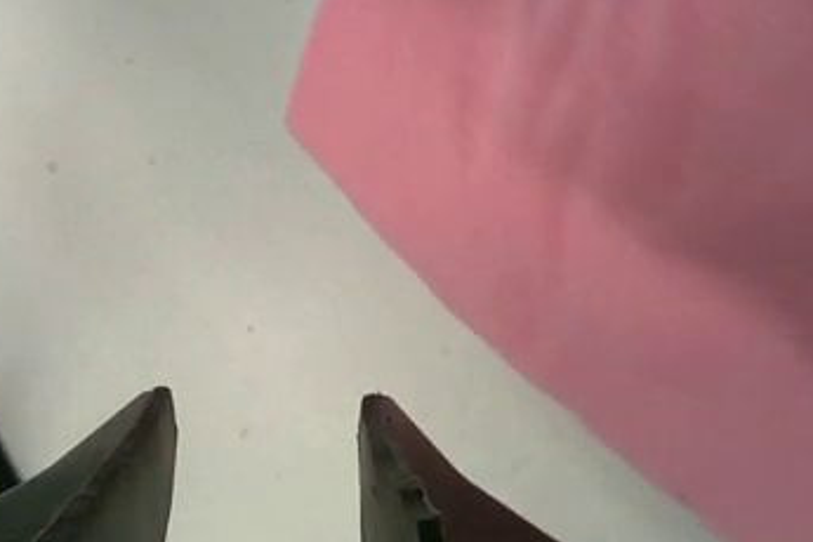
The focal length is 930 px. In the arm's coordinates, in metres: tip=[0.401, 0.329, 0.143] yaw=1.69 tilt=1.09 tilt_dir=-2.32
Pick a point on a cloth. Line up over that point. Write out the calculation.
Cloth: pixel (684, 55)
Going straight down, the gripper lands at: (648, 341)
Offset right in the picture ≈ 0.008 m
Offset up in the picture ≈ 0.066 m
Picture right, in the arm's axes = (cos(yaw), sin(yaw)) = (cos(1.69), sin(1.69)) = (-0.119, 0.993)
Picture up, in the arm's axes = (-sin(yaw), cos(yaw)) = (-0.993, -0.119)
Move = offset right · picture right + offset up · picture up = 0.008 · (-0.119, 0.993) + 0.066 · (-0.993, -0.119) = (-0.066, 0.000) m
Goal = tip + move = (0.401, 0.329) + (-0.066, 0.000) = (0.335, 0.329) m
Length of the move = √((-0.066)² + 0.000²) = 0.066 m
Lined up to begin with (within 0.02 m)? 0.066 ≥ 0.02, so no
